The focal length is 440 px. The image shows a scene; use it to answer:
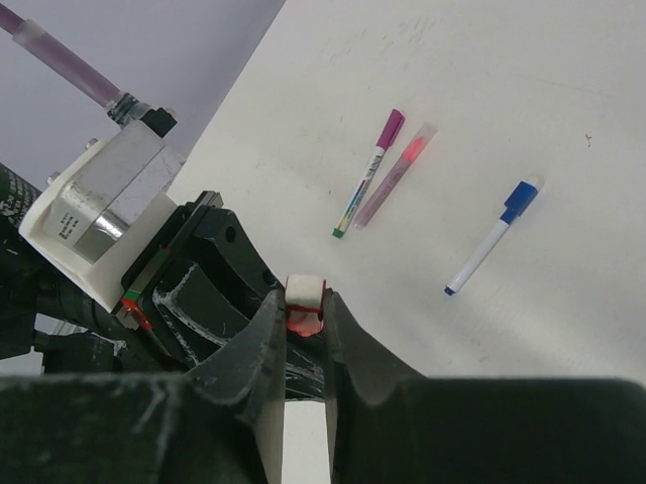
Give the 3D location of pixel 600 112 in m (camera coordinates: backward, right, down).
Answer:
(-0.332, 0.208, -0.098)

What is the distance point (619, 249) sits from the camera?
0.975 feet

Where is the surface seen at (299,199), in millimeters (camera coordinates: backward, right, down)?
(-490, -27, -48)

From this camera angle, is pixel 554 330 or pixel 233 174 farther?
pixel 233 174

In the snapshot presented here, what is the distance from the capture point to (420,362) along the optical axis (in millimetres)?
351

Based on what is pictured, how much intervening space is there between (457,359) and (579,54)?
0.263 meters

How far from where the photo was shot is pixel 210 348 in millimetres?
196

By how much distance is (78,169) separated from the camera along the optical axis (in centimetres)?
13.8

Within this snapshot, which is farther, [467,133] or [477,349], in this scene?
[467,133]

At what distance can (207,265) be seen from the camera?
20.6 cm

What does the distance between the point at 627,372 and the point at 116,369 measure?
454 mm

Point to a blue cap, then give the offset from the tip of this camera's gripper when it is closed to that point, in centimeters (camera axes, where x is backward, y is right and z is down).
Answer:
(519, 199), offset (-18.6, 15.5, -5.2)

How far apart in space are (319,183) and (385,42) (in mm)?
174

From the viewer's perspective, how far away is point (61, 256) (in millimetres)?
153

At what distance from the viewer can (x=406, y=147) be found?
427 millimetres

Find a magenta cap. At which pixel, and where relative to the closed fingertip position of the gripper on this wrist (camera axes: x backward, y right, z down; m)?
(391, 129), offset (-0.285, 0.072, -0.130)

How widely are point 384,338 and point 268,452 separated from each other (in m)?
0.315

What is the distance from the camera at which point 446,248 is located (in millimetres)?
369

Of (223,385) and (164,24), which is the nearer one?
(223,385)
